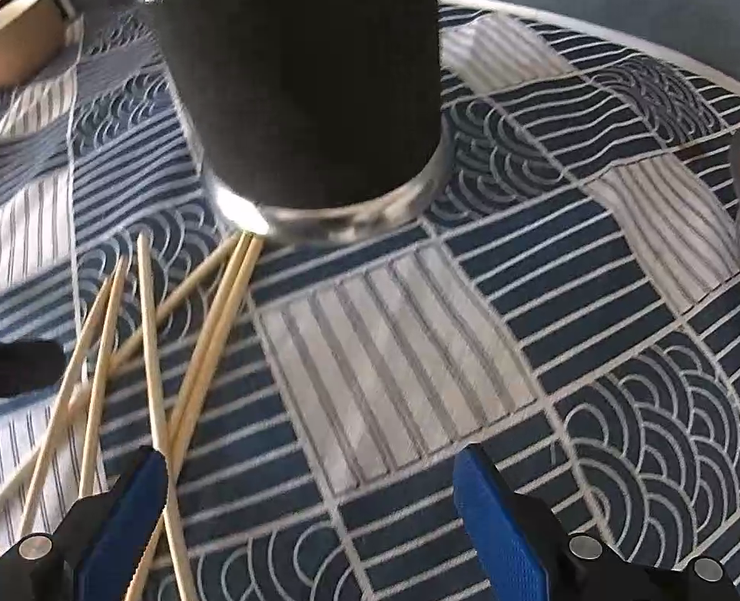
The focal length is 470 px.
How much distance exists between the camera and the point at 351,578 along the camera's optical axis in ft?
0.41

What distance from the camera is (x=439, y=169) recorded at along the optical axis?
0.638 feet

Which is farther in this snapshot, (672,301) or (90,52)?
(90,52)

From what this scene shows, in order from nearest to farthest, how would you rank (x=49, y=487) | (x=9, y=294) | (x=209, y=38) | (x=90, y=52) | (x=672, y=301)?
(x=209, y=38), (x=49, y=487), (x=672, y=301), (x=9, y=294), (x=90, y=52)

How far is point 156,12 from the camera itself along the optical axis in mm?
112

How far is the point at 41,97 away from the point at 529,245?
1.203 ft

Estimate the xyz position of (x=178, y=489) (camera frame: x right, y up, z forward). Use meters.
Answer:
(-0.063, -0.063, 0.139)

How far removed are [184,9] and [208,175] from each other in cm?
10.1

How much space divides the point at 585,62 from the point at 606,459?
23.4cm

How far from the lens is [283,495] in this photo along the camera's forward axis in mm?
137

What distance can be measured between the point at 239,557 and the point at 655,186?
233mm

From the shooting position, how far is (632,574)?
0.215ft

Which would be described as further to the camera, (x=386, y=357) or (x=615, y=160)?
(x=615, y=160)

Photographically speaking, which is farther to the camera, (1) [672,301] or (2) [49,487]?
(1) [672,301]

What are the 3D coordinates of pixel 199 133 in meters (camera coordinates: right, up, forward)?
(-0.065, 0.067, 0.171)

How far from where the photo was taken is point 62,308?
181 millimetres

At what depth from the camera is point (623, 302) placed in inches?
6.46

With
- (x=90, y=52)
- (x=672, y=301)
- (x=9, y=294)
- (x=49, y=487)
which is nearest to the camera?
(x=49, y=487)

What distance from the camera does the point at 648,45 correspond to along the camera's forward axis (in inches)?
9.88

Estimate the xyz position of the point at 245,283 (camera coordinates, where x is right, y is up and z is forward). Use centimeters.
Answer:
(-4.7, 0.7, 17.6)

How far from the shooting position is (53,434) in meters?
0.15

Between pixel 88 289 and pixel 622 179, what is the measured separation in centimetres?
25.1

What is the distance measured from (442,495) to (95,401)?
0.13 metres
